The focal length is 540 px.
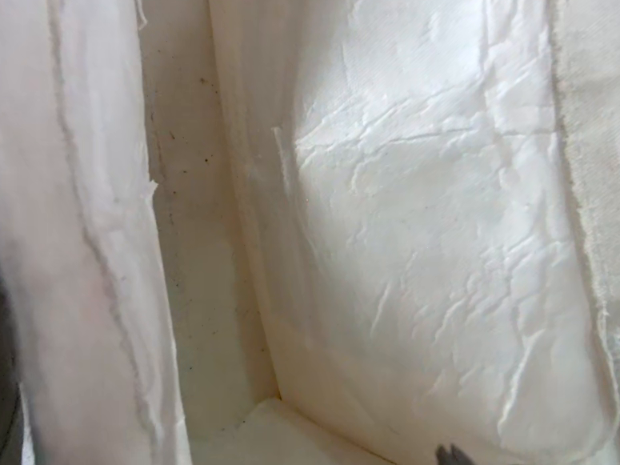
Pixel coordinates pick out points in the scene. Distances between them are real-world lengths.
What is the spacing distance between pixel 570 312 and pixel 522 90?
67 millimetres

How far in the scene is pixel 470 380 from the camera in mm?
195

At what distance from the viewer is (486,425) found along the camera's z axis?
0.192m

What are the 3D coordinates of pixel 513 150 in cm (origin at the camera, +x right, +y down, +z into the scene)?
(6.7, -2.6, 18.1)

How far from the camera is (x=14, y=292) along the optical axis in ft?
0.176

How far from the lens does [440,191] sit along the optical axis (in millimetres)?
195

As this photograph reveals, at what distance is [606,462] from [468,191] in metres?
0.085

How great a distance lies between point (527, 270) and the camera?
18.1 cm

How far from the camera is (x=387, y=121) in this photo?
0.650 feet

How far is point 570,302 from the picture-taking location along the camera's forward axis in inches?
6.84

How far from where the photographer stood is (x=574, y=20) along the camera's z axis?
16.3 centimetres

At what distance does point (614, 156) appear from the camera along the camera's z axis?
170 millimetres

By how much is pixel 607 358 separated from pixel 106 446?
0.152 metres

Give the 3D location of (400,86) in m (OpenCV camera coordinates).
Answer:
(0.032, -0.050, 0.191)

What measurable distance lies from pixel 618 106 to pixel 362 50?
0.085m

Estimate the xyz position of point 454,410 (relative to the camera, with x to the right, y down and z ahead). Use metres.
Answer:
(0.051, 0.059, 0.202)

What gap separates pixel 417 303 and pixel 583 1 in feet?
0.360

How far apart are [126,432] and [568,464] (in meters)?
0.157
